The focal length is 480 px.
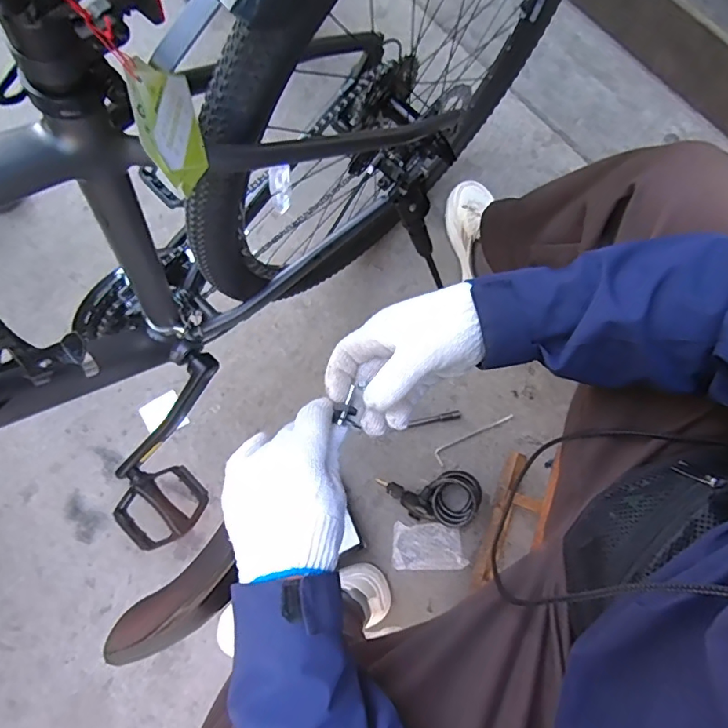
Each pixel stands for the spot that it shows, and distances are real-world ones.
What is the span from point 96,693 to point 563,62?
1508 millimetres

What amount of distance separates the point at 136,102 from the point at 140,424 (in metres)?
0.74

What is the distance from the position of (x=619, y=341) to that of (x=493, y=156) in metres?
0.74

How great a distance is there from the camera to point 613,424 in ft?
1.54

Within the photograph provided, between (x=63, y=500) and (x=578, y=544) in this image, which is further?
(x=63, y=500)

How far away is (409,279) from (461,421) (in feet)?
0.98

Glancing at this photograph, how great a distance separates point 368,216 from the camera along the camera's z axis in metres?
0.63

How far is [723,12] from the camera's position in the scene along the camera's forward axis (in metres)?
0.85

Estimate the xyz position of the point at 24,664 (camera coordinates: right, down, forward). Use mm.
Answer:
(-572, 507, 851)

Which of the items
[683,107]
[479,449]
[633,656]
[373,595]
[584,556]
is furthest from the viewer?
[683,107]

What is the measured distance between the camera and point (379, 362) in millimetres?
436

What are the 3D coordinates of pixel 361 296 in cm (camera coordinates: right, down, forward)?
(-0.4, -13.4, 95.4)

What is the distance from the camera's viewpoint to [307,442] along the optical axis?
14.58 inches

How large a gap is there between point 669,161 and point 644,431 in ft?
0.82

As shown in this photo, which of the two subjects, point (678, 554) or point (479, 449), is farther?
point (479, 449)

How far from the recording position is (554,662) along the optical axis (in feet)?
1.36

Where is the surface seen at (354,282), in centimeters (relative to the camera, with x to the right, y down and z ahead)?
(-1.8, -16.1, 95.8)

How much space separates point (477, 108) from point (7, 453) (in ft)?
3.45

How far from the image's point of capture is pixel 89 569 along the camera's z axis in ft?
2.85

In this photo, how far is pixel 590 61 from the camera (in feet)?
3.37

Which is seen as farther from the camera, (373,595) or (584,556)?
(373,595)

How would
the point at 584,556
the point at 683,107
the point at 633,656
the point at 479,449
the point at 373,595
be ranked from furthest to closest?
the point at 683,107, the point at 479,449, the point at 373,595, the point at 584,556, the point at 633,656

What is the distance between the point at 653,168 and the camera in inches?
16.79
